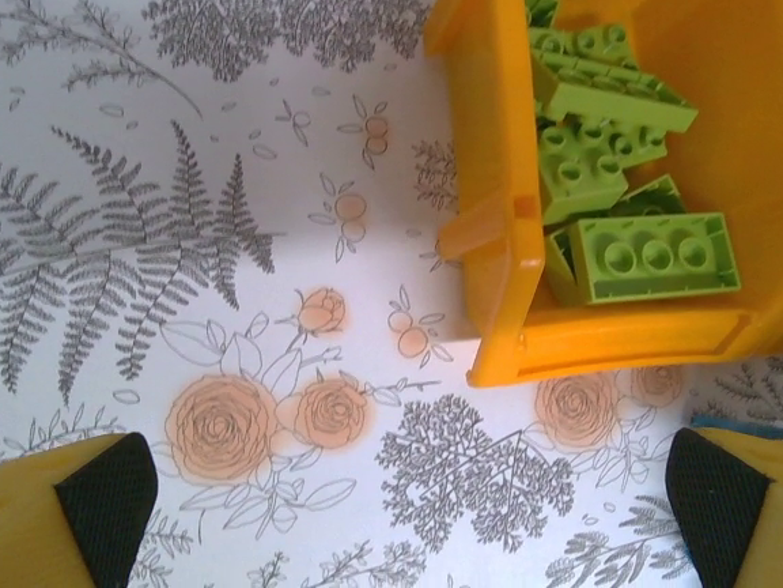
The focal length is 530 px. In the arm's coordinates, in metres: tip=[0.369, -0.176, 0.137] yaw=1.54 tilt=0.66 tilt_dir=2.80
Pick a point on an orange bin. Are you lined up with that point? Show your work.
Orange bin: at (725, 12)
Going straight down, the gripper lands at: (338, 402)
Offset right in the image ≈ 0.143 m
Offset up in the image ≈ 0.145 m
Image right, in the arm's axes = (cos(yaw), sin(yaw)) = (cos(1.54), sin(1.54)) = (0.031, 1.000)
Image up, in the arm's axes = (-sin(yaw), cos(yaw)) = (-1.000, 0.031)
Move = offset right · image right + offset up · image up = 0.143 · (0.031, 1.000) + 0.145 · (-1.000, 0.031) = (-0.141, 0.147) m
Goal = tip + move = (0.369, -0.176) + (-0.141, 0.147) = (0.228, -0.029) m
Length of the move = √((-0.141)² + 0.147²) = 0.204 m
Lined up (within 0.02 m)? 0.204 ≥ 0.02, so no
